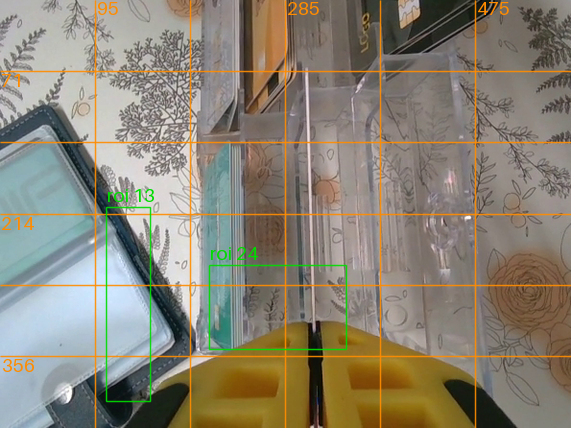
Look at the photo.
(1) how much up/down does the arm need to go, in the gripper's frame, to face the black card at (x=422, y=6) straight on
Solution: up: 7.7 centimeters
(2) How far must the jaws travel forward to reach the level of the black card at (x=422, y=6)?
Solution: ~5.7 centimeters
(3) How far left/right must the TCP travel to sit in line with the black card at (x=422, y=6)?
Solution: right: 3.3 centimeters
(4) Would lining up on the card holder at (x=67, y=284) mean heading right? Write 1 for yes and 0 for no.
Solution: 0
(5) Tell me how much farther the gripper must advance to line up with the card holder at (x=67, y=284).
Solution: ~8.0 centimeters
